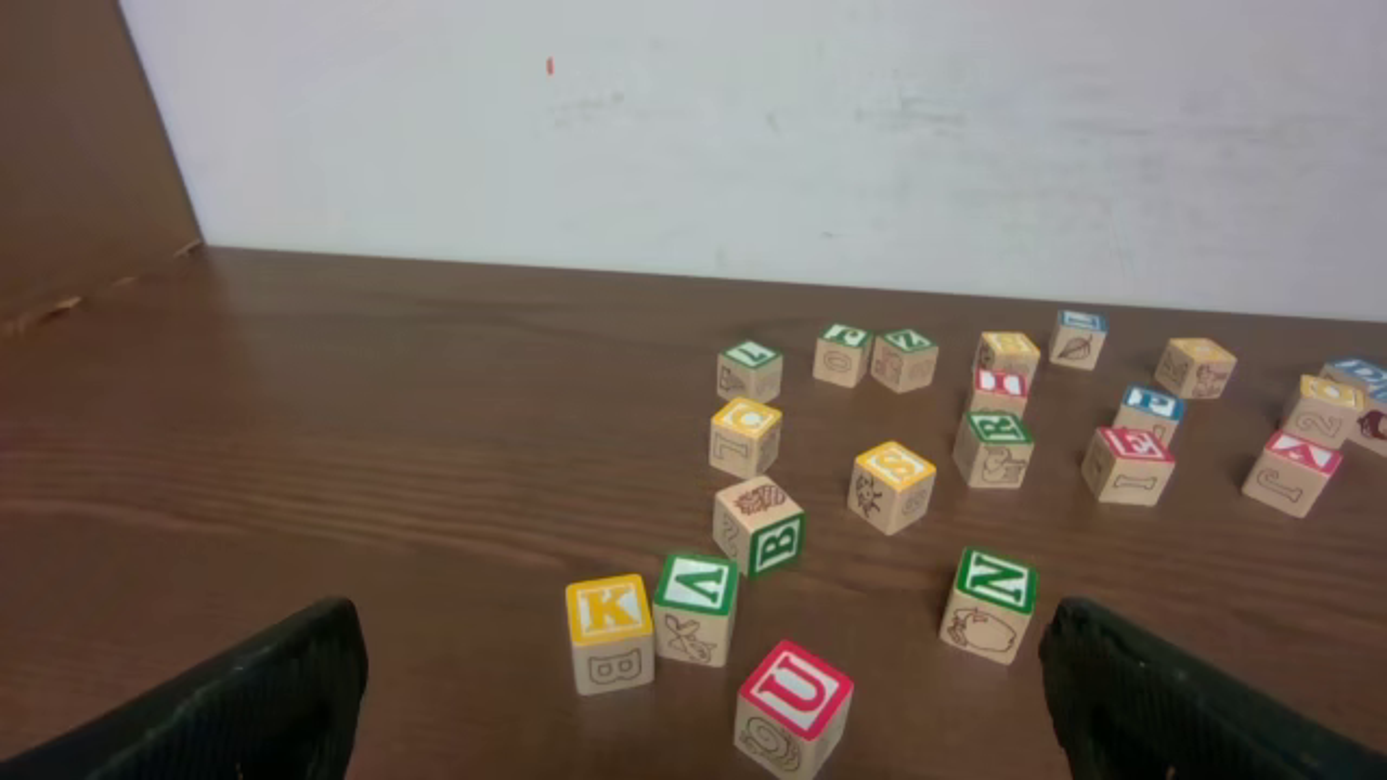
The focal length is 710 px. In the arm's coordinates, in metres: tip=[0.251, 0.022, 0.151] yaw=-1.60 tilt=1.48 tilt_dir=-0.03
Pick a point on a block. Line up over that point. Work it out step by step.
Block: at (610, 609)
Where the gripper would land: below the picture
Error right in the picture ≈ -0.028 m
Error up in the picture ≈ 0.121 m
Picture right, in the arm's axes = (cos(yaw), sin(yaw)) = (cos(-1.60), sin(-1.60)) = (-0.029, -1.000)
Picture up, in the arm's axes = (-sin(yaw), cos(yaw)) = (1.000, -0.029)
Move = error right × picture right + error up × picture up = -0.028 × (-0.029, -1.000) + 0.121 × (1.000, -0.029) = (0.122, 0.024) m
New position = tip + move = (0.251, 0.022) + (0.122, 0.024) = (0.373, 0.046) m
Distance to move = √(0.122² + 0.024²) = 0.124 m
Already lined up (within 0.02 m)? 0.124 ≥ 0.02, so no
